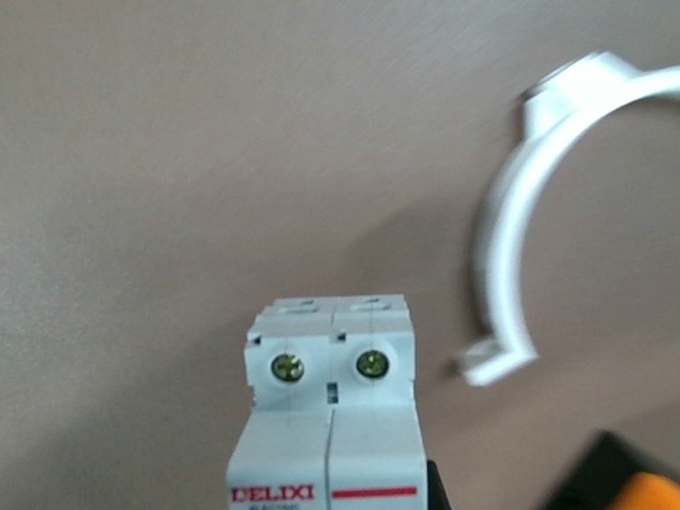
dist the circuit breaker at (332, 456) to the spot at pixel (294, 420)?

approx. 1.6 cm

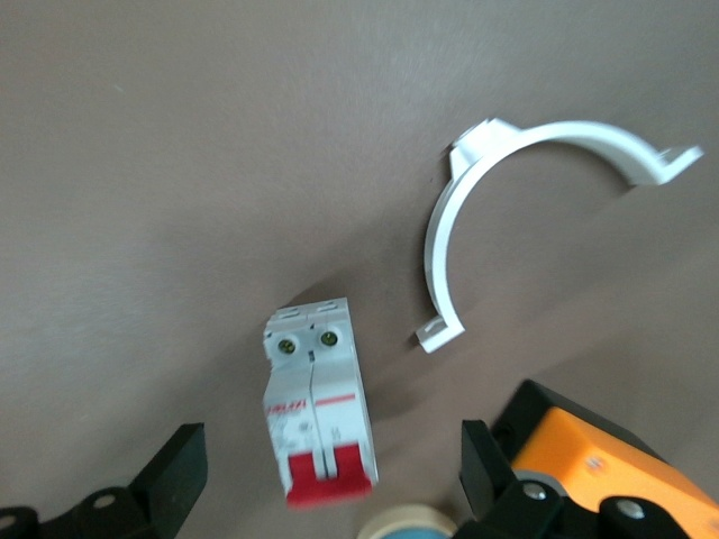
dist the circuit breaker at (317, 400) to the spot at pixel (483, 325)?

approx. 10.3 cm

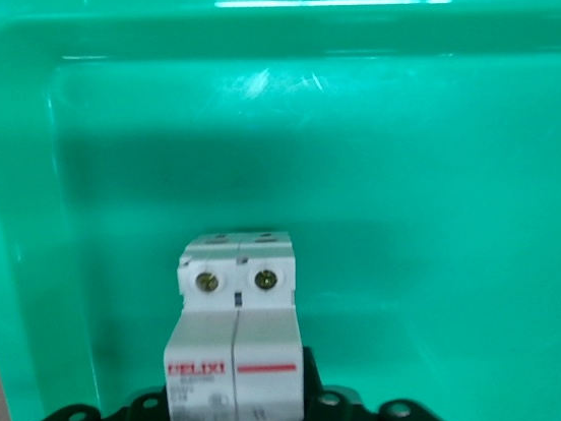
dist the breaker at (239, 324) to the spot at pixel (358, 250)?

approx. 7.6 cm

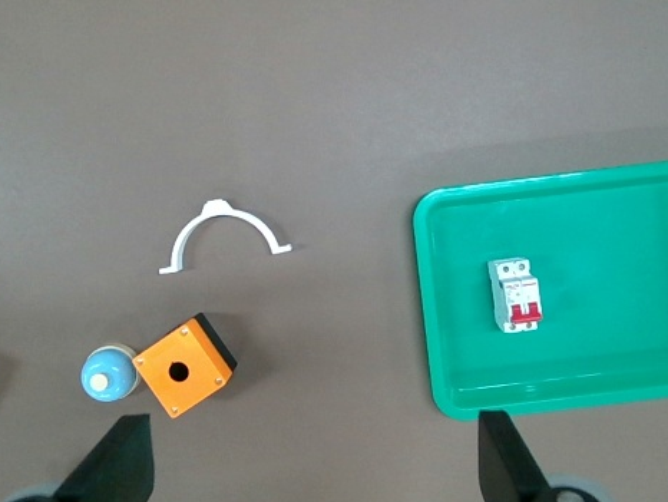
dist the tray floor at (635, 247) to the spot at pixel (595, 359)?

approx. 13.7 cm

